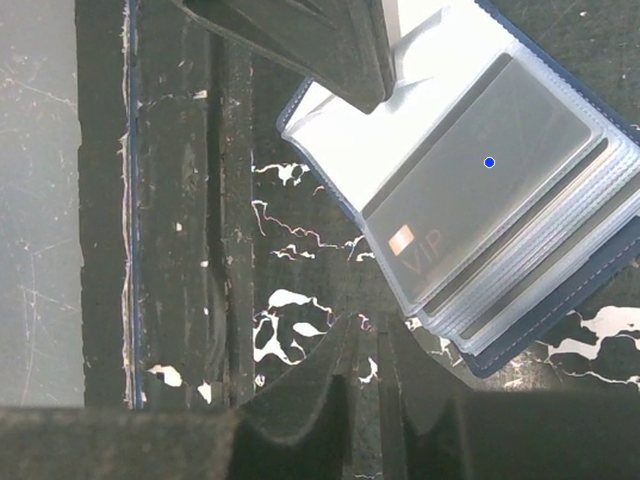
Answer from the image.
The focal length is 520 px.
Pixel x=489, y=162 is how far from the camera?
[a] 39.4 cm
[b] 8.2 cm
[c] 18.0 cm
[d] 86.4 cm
[c]
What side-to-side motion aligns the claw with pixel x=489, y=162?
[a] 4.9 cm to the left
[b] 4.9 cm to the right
[b]
